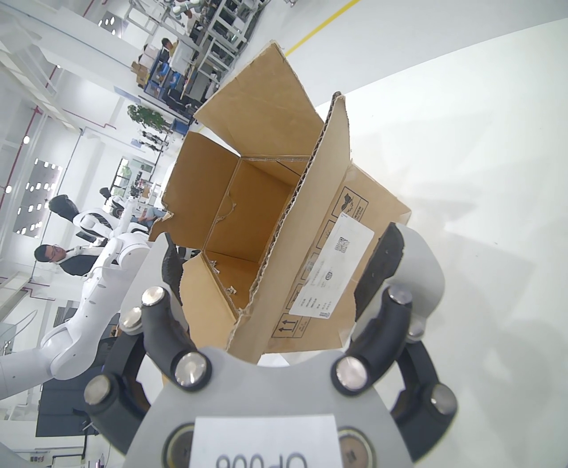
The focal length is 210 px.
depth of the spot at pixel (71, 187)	568.8 cm
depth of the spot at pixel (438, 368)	22.6 cm
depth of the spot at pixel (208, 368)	5.6 cm
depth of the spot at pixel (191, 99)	495.2 cm
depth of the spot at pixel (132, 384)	6.6 cm
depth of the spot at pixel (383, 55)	124.5 cm
